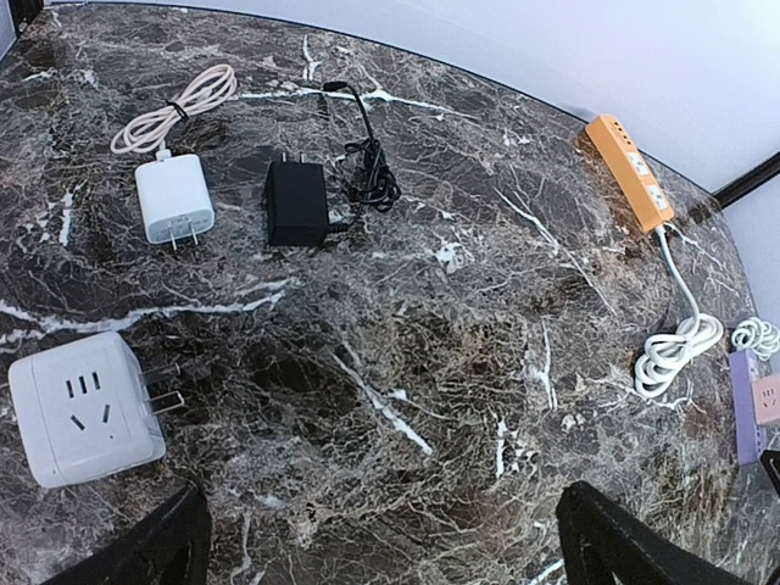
Judging sizes from this photo as if everything were the same distance away, would you overestimate or underestimate the size of the white cube adapter at [85, 408] relative to the black adapter at [296, 198]?
overestimate
If the image is cropped to the columns between its left edge and the black adapter at [296, 198]'s center, is the white USB charger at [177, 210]'s center inside the crop?
yes
If tape were laid horizontally from the left edge of the picture, which would it reach only using more tape, the black adapter at [296, 198] or the white cube adapter at [85, 408]?
the black adapter
If this photo were rotated a quarter turn clockwise, which part would the white USB charger end up in, bottom or top?
top
If you scatter-plot the objects' pixel coordinates on matplotlib's default y-up axes without inverting them, which of the white cube adapter at [85, 408] or the white USB charger is plotted higher?
the white cube adapter
Suppose a radar at the camera lens pinged once. Would the echo off the white cube adapter at [85, 408] arrive after the echo off the black adapter at [296, 198]?
no
